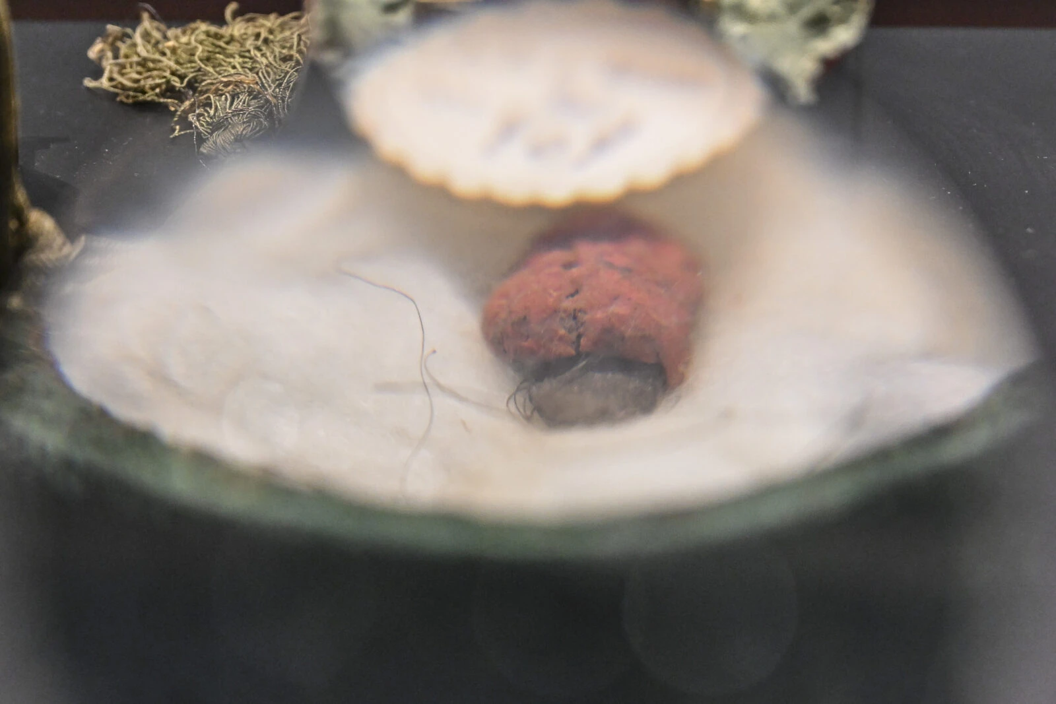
1. Estimate the extra distance from the camera to the reddish-brown clay lump at [599, 297] compared with the spot at [546, 524].
Options: 2.5 cm | 7.2 cm | 4.3 cm | 12.3 cm
2.5 cm
2. distance from camera to the cream colored wool at [359, 406]?
Options: 9.5 cm | 18.2 cm
9.5 cm
3. Estimate the distance from the camera to the spot at [515, 198].
Options: 11.4 cm | 20.5 cm | 37.0 cm
11.4 cm
4. Estimate depth: the spot at [698, 310].
Options: 23.1 cm | 2.3 cm | 10.7 cm | 5.0 cm
10.7 cm
5. Can you tell how far the spot at [956, 40] is from the camera?
Options: 14.3 cm | 6.8 cm | 20.7 cm | 9.9 cm
14.3 cm
6. What is the true 3D distance from the cream colored wool at [359, 406] to the reddish-brown clay lump at [599, 297]?
Options: 0.9 cm | 1.5 cm | 4.3 cm | 2.6 cm
2.6 cm
